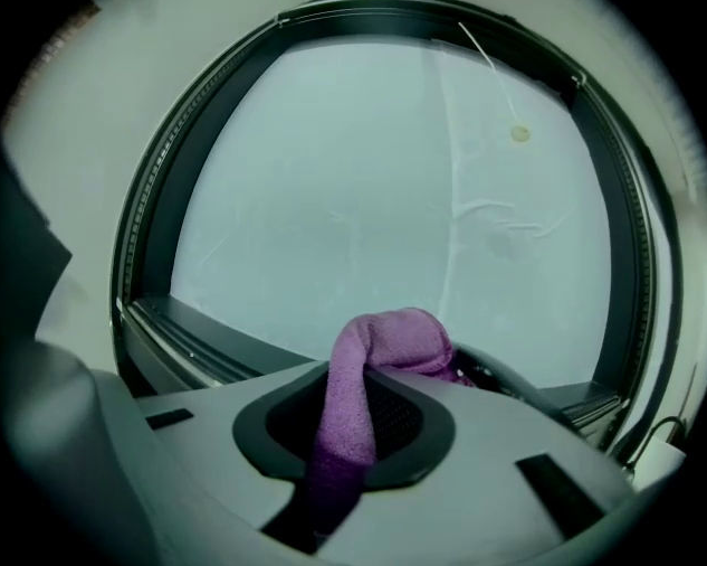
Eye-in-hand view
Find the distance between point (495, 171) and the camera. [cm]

From the viewpoint of this photo, point (495, 171) is 14.8 cm away.

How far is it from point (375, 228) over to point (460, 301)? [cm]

Measured in 3D, the distance from point (375, 228) to point (460, 301) is 11.4 cm.

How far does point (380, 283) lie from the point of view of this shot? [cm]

Point (380, 283) appears at a camera distance of 16.4 cm.

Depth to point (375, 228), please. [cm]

From the viewpoint of this photo, point (375, 228) is 16.5 cm away.

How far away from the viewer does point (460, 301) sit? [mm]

The camera sees point (460, 301) at a depth of 153 mm.

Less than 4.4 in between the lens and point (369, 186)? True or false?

False

